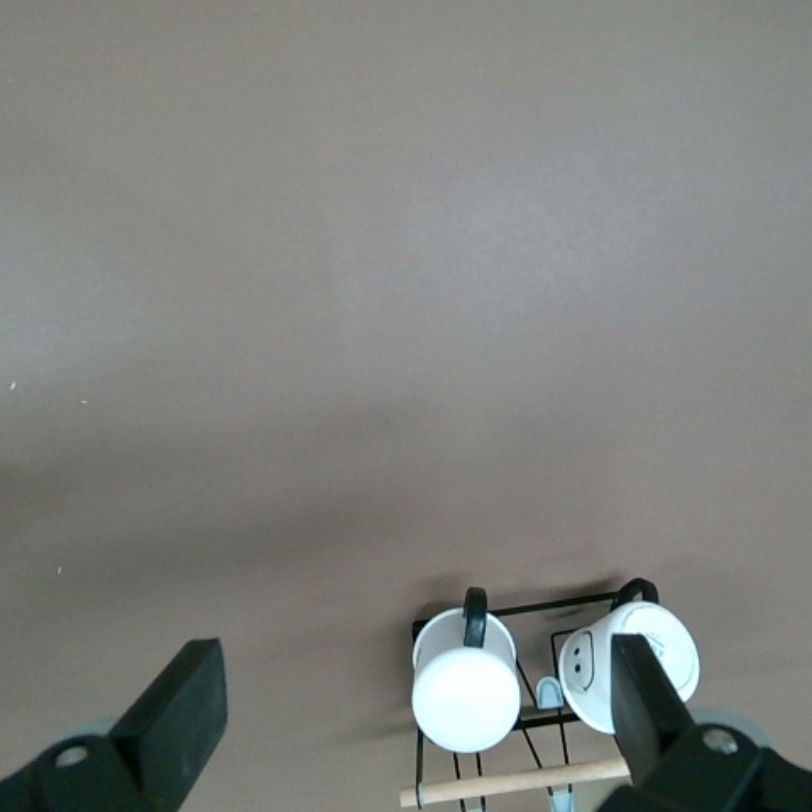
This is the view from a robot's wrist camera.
Q: left/right + up/down from the tool axis to the thin wooden rod at <508, 785>
A) 0.050 meters left / 0.276 meters down B) 0.050 meters right / 0.276 meters up C) 0.050 meters left / 0.276 meters up D) 0.050 meters right / 0.276 meters down
A: D
Q: How far forward of the tool tip is the thin wooden rod at <508, 785>, along the tool axis?
A) 0.156 meters B) 0.318 meters
A: B
